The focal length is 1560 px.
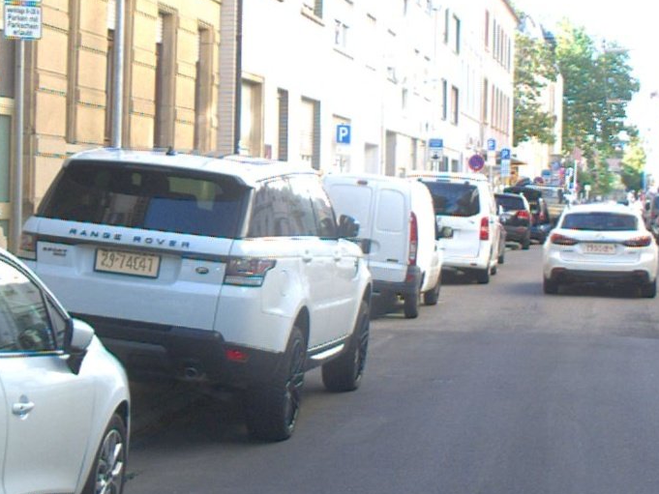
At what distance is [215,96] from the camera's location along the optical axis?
85.7 feet

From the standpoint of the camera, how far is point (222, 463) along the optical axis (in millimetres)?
9617

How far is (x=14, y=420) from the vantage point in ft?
19.4

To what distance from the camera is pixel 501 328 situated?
769 inches

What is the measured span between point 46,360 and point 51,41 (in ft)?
36.5

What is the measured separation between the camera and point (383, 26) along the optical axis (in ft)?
148

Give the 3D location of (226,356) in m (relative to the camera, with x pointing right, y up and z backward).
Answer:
(-0.65, -0.66, -9.93)

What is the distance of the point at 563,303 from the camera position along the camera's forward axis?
78.0ft

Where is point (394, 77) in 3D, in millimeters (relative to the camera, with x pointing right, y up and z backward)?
(1934, 4880, -47991)

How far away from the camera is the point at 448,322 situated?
803 inches

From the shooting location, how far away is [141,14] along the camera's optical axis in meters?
21.8

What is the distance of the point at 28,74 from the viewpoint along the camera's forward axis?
657 inches

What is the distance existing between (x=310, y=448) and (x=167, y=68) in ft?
46.4

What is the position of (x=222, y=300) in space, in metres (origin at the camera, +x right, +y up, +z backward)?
(-0.68, -0.32, -9.90)

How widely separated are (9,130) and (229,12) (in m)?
10.3
